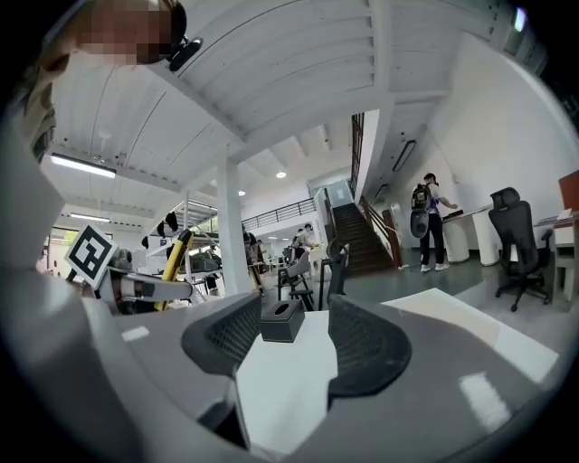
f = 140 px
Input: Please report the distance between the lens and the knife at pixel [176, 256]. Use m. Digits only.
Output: 0.18
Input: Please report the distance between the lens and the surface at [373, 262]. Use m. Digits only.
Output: 2.90
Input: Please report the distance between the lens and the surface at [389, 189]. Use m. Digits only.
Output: 3.88
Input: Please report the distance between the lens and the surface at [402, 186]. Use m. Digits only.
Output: 3.19
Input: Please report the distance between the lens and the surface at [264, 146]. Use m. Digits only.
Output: 1.76
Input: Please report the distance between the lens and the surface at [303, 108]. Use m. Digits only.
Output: 1.43
